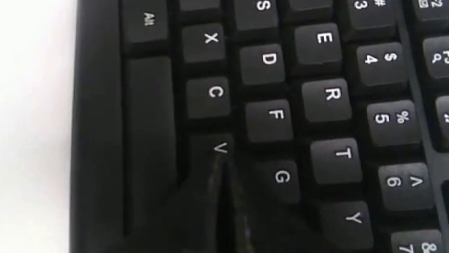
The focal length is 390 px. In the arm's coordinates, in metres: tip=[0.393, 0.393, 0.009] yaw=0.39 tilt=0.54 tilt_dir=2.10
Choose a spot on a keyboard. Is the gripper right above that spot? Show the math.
Keyboard: pixel (298, 44)
Spot straight below the gripper: (225, 200)
Gap right in the picture ≈ 0.024 m
Gap up in the picture ≈ 0.051 m
Picture right, in the arm's axes = (cos(yaw), sin(yaw)) = (cos(0.39), sin(0.39)) = (0.925, 0.380)
Picture up, in the arm's axes = (-sin(yaw), cos(yaw)) = (-0.380, 0.925)
Move = gap right × picture right + gap up × picture up = 0.024 × (0.925, 0.380) + 0.051 × (-0.380, 0.925) = (0.003, 0.056) m
Target = tip + move = (0.393, 0.393) + (0.003, 0.056) = (0.396, 0.449) m
Length of the move = √(0.003² + 0.056²) = 0.056 m
Lined up (within 0.02 m)? 0.056 ≥ 0.02, so no
